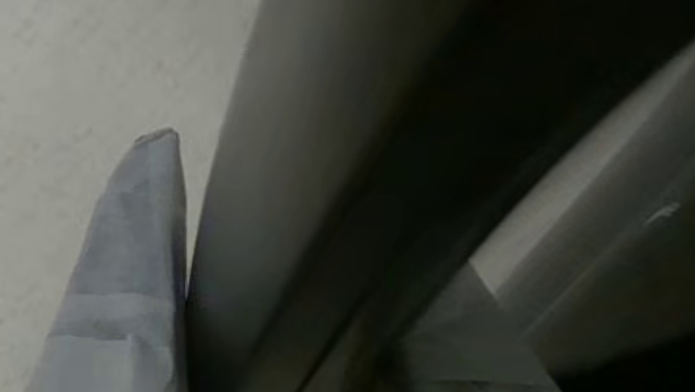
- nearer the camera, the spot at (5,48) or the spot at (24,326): the spot at (24,326)
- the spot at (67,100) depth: 29 cm
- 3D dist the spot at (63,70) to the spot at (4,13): 3 cm
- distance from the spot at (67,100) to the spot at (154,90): 3 cm
